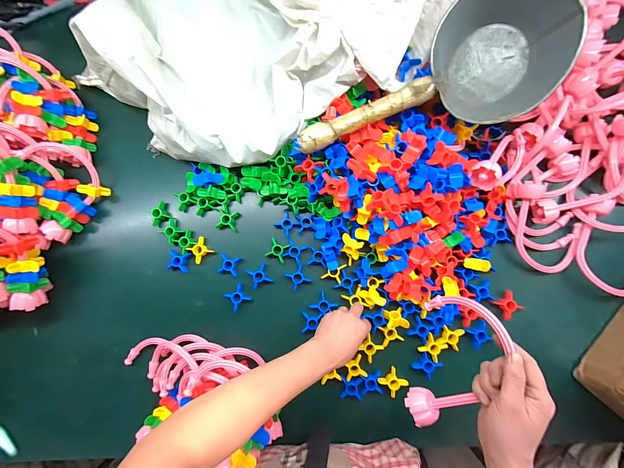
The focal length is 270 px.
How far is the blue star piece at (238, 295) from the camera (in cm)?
55.6
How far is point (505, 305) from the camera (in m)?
0.53
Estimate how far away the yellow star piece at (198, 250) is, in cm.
56.8
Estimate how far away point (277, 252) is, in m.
0.55
